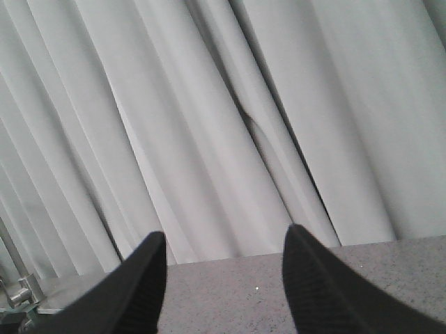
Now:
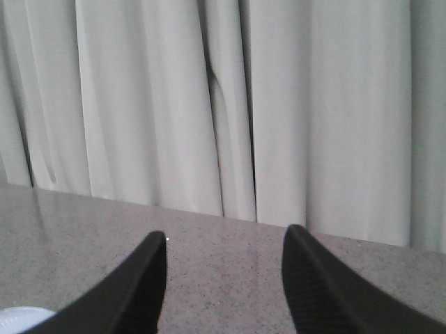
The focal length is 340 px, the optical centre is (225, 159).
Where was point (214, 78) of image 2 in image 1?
[250, 119]
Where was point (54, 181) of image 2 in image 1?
hidden
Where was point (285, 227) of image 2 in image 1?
[373, 243]
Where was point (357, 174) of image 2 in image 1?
[430, 164]
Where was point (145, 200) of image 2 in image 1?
[226, 254]
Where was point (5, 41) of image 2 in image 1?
[70, 151]
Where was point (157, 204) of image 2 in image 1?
[238, 255]
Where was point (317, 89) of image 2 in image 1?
[353, 95]
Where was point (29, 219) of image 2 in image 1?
hidden
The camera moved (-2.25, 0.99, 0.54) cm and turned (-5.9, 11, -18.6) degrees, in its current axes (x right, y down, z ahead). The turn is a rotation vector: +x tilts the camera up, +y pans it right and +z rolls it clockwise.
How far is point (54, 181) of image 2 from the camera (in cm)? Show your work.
Match in image 1: hidden, so can't triangulate
Depth by eye ≈ 91.9 cm
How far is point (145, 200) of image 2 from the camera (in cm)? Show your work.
Match in image 1: (226, 254)
Lens distortion: small
Without the rotation = (226, 254) rotated by (5.9, -11, 18.6) degrees = (137, 204)
Shift in x = 137 - 145 = -8 px, too small to triangulate
Depth by eye ≈ 79.0 cm
